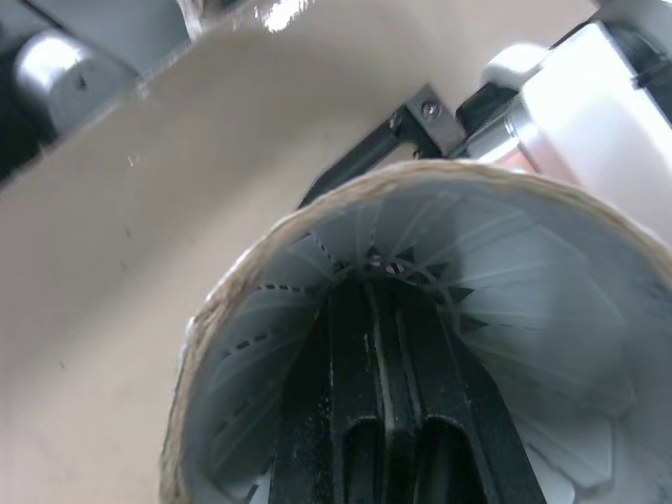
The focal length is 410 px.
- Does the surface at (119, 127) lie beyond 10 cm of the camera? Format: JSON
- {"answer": true}
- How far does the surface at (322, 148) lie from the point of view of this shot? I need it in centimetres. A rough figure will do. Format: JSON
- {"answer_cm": 21}
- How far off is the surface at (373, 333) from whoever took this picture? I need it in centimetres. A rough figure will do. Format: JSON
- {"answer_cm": 7}
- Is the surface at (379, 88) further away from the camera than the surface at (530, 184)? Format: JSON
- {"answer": true}
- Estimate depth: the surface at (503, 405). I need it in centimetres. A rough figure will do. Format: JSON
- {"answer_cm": 6}
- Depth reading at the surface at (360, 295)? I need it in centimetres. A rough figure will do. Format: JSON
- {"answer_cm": 8}
